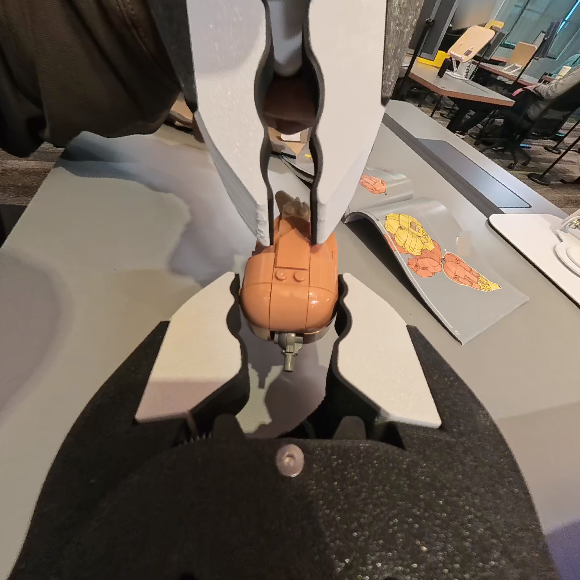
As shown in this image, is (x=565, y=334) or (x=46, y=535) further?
(x=565, y=334)

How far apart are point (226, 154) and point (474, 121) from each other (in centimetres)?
447.4

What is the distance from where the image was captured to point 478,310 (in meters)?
0.243

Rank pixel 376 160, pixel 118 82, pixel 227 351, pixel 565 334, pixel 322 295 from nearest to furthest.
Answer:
pixel 227 351 < pixel 322 295 < pixel 118 82 < pixel 565 334 < pixel 376 160

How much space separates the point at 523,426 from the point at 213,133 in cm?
27.2

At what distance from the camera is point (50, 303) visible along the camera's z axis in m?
0.179

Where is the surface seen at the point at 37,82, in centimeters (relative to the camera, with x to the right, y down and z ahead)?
(-20.7, -17.0, 19.9)

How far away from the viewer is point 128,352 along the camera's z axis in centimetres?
16.7

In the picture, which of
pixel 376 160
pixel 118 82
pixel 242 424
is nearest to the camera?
pixel 242 424

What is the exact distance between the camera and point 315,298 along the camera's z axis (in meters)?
0.105

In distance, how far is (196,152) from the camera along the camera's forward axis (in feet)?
1.138

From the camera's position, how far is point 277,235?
0.122 meters

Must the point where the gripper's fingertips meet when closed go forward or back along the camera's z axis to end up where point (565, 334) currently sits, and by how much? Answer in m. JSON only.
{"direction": "forward", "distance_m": 0.100}

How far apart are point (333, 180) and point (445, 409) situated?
8.4cm

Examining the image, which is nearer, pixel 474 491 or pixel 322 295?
pixel 474 491

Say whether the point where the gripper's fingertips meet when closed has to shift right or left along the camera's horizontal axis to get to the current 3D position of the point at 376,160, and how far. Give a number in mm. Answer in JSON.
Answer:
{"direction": "right", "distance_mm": 155}

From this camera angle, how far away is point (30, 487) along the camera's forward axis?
0.121 m

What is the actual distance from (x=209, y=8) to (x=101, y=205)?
9.33 inches

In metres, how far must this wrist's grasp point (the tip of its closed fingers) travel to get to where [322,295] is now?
0.042

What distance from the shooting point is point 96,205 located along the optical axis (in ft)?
0.818

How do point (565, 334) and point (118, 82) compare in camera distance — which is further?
point (565, 334)

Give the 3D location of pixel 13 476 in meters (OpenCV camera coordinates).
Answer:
(-0.139, 0.093, 0.122)

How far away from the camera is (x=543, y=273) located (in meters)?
0.303

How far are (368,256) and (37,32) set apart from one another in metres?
0.319

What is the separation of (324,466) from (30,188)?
2.042m

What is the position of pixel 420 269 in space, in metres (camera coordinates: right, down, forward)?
(0.135, -0.022, 0.252)

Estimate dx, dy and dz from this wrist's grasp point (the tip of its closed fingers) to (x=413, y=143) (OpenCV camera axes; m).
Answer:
(0.263, -0.304, 0.374)
